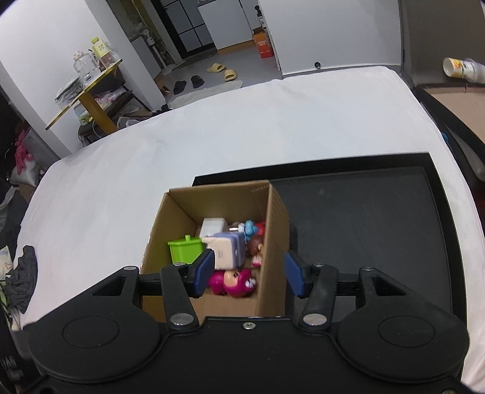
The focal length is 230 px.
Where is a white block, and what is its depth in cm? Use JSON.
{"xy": [213, 226], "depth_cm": 32.8}
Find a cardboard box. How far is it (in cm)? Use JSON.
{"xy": [274, 230], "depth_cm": 23.5}
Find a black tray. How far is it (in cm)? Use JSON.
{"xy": [364, 212], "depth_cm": 29.1}
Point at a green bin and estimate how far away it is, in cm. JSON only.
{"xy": [185, 250], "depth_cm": 26.7}
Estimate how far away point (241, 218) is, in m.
0.32
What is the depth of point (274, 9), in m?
1.00
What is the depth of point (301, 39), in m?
1.16
